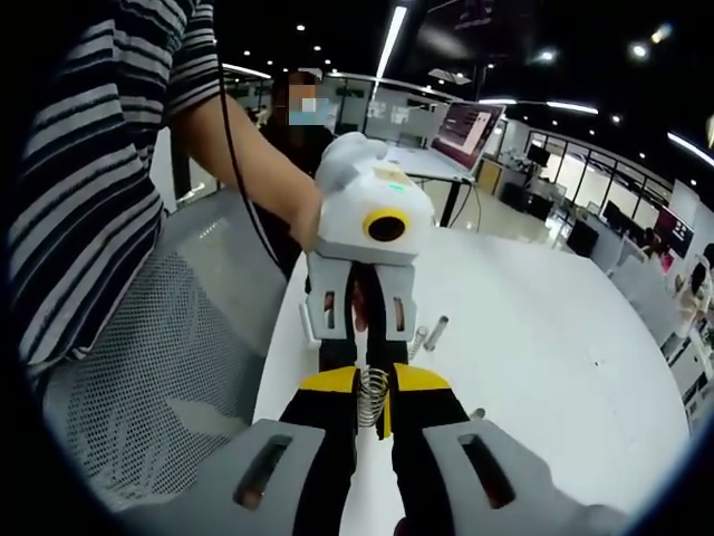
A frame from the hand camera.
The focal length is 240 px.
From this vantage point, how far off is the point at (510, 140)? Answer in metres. 4.622
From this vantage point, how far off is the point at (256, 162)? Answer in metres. 0.199
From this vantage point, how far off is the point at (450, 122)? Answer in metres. 0.719
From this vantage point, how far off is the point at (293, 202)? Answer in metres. 0.212
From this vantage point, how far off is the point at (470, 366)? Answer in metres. 0.277
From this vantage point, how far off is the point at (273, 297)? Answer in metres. 0.326
